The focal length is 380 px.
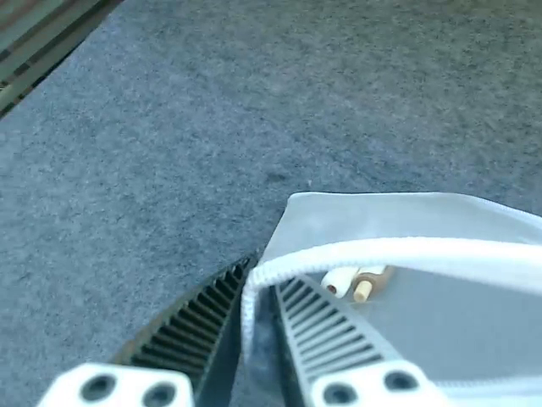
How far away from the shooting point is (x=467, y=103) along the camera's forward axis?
0.314m

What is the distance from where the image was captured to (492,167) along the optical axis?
0.950 feet

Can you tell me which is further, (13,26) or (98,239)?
(13,26)

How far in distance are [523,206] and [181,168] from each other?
0.259 meters

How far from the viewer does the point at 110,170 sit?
323 mm

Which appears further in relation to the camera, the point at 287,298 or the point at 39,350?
the point at 39,350

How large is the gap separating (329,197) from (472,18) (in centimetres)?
22.3

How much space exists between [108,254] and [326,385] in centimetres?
25.7

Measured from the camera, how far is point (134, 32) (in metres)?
0.385

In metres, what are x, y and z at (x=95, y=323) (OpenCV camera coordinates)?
(-0.124, 0.088, 0.275)

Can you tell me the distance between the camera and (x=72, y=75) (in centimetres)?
37.0

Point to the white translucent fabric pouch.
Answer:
(406, 225)

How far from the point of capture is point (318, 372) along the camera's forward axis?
0.267 ft

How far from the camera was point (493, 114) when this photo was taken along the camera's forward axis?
0.307 m

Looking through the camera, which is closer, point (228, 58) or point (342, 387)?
point (342, 387)

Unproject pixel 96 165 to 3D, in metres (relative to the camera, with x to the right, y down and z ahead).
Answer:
(-0.147, -0.029, 0.327)

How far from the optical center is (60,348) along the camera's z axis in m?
0.272

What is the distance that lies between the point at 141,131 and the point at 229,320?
0.270m
